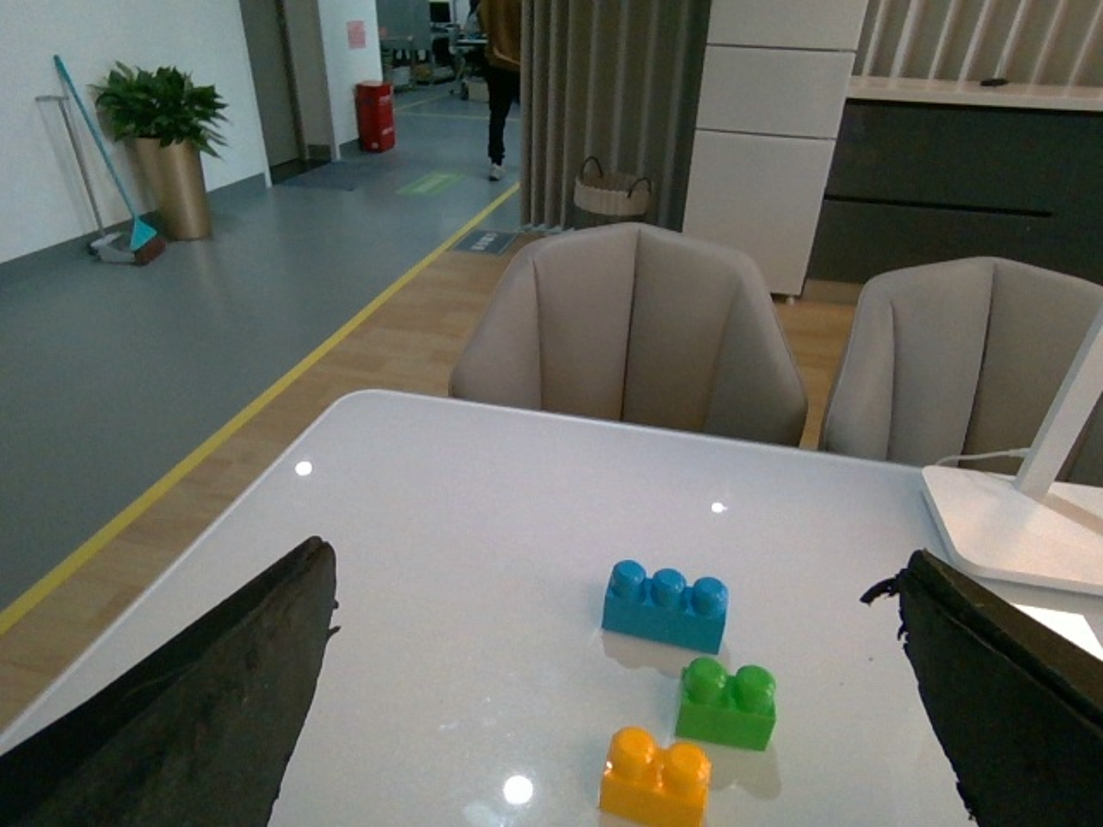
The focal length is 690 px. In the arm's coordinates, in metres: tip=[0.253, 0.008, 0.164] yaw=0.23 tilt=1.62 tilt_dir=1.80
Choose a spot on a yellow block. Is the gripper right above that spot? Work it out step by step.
Yellow block: at (655, 776)
Where the gripper would land: below the picture
Offset right in the picture ≈ 0.064 m
Offset up in the picture ≈ 0.184 m
Picture right, in the arm's axes = (cos(yaw), sin(yaw)) = (cos(0.23), sin(0.23)) = (0.974, 0.228)
Picture up, in the arm's axes = (-sin(yaw), cos(yaw)) = (-0.228, 0.974)
Move = offset right × picture right + offset up × picture up = 0.064 × (0.974, 0.228) + 0.184 × (-0.228, 0.974) = (0.020, 0.194) m
New position = tip + move = (0.253, 0.008) + (0.020, 0.194) = (0.273, 0.202) m
Length of the move = √(0.020² + 0.194²) = 0.195 m
Lined up (within 0.02 m)? 0.195 ≥ 0.02, so no
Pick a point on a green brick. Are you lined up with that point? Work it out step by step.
Green brick: at (726, 703)
Where the gripper would land: below the picture
Offset right in the picture ≈ 0.120 m
Offset up in the picture ≈ 0.240 m
Picture right, in the arm's axes = (cos(yaw), sin(yaw)) = (cos(0.23), sin(0.23)) = (0.974, 0.228)
Picture up, in the arm's axes = (-sin(yaw), cos(yaw)) = (-0.228, 0.974)
Move = offset right × picture right + offset up × picture up = 0.120 × (0.974, 0.228) + 0.240 × (-0.228, 0.974) = (0.062, 0.261) m
New position = tip + move = (0.253, 0.008) + (0.062, 0.261) = (0.315, 0.269) m
Length of the move = √(0.062² + 0.261²) = 0.268 m
Lined up (within 0.02 m)? 0.268 ≥ 0.02, so no
